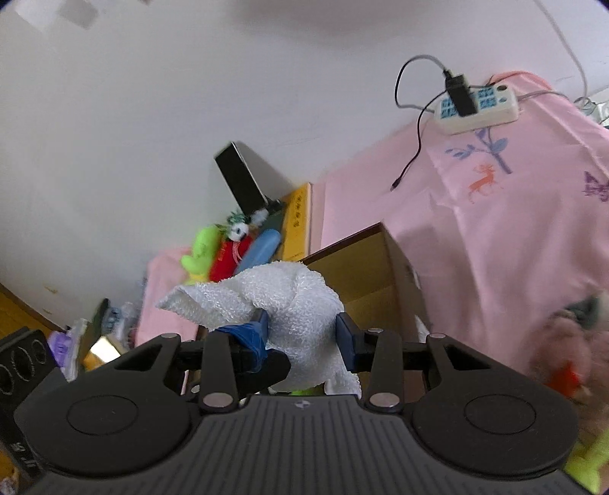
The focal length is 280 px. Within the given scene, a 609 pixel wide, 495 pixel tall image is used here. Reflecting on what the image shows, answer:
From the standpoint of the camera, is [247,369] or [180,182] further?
[180,182]

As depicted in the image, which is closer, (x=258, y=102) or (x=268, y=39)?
(x=268, y=39)

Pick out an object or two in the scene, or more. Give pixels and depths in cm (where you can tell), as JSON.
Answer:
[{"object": "white power strip", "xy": [480, 107], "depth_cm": 38.0}, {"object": "brown plush", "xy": [571, 343]}, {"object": "pink cloth", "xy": [495, 229], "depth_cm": 29.8}, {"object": "green toy", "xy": [590, 461]}]

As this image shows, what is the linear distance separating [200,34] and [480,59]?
55.6 cm

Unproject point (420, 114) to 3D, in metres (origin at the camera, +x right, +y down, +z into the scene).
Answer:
(0.231, -0.266, 0.489)

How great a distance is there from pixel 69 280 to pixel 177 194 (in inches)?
39.95

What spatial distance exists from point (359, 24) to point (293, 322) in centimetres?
52.2

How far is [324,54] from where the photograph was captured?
0.442 meters

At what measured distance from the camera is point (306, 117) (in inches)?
21.41

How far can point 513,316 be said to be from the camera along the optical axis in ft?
0.751

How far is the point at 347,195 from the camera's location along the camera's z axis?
545 millimetres

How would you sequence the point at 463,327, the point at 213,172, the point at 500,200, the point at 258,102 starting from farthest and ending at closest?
the point at 213,172, the point at 258,102, the point at 500,200, the point at 463,327

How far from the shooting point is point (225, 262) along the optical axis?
652 millimetres

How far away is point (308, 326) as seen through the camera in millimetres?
130

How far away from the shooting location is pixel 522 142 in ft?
1.062

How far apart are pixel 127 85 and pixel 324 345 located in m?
0.676

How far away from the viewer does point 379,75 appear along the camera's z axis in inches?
18.26

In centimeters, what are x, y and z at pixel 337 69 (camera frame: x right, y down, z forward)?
(6.1, -34.1, 46.2)
